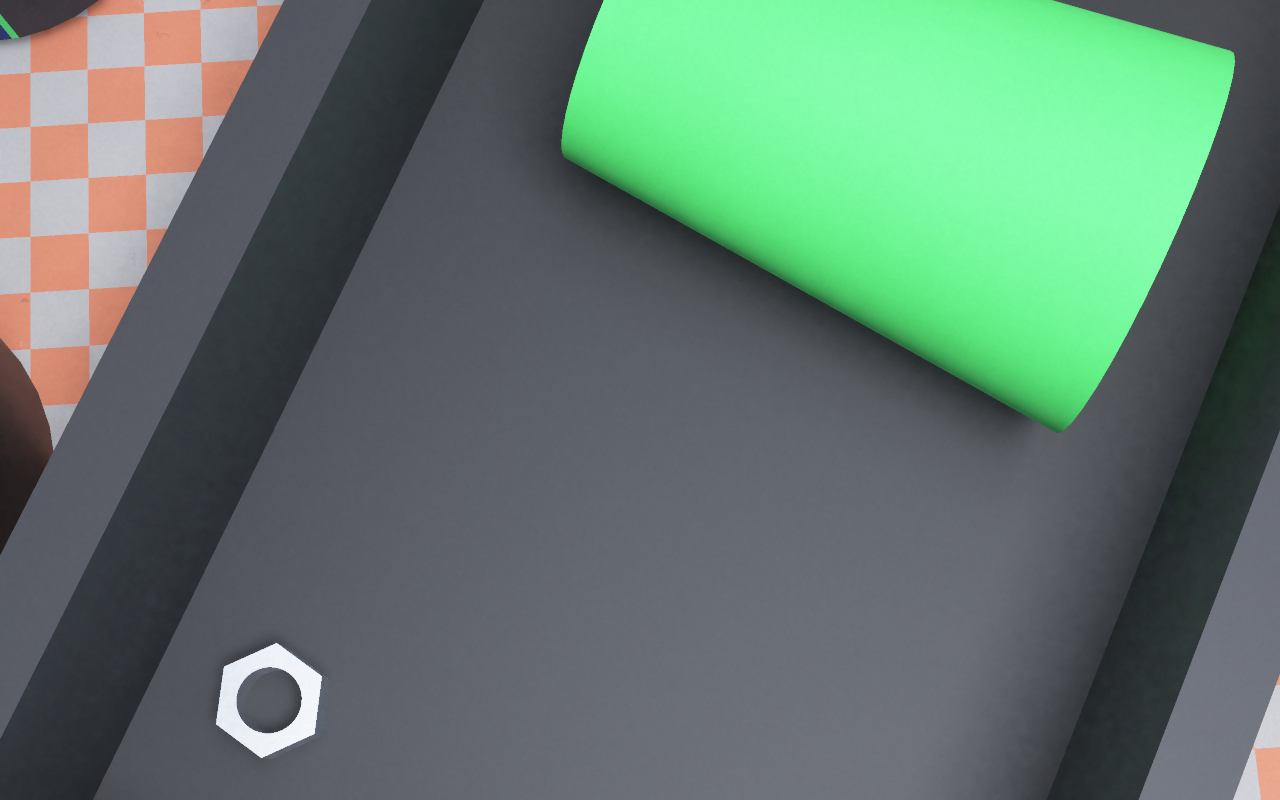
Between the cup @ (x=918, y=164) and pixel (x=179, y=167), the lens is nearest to the cup @ (x=918, y=164).
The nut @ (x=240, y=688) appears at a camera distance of 378 millimetres.
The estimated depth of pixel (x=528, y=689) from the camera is 387 millimetres.
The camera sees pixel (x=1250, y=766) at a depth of 387 millimetres.
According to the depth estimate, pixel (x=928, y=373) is 400 millimetres from the camera.
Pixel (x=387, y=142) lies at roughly 390 millimetres from the camera.
